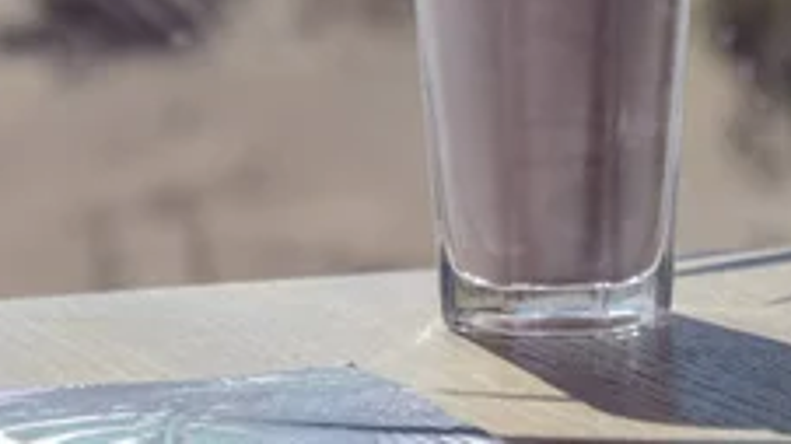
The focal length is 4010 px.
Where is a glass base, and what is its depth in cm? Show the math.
Position in the image: (554, 305)
Endpoints: (442, 305), (666, 302)
Span in the image = √((666 − 442)² + (305 − 302)²) = 224 px
Real span ≈ 5.7 cm
Distance = focal length × real span ÷ span in the image = 4010 × 5.7 ÷ 224 = 102.0 cm
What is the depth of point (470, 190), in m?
1.022
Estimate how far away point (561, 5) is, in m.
1.010
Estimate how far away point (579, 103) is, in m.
1.015
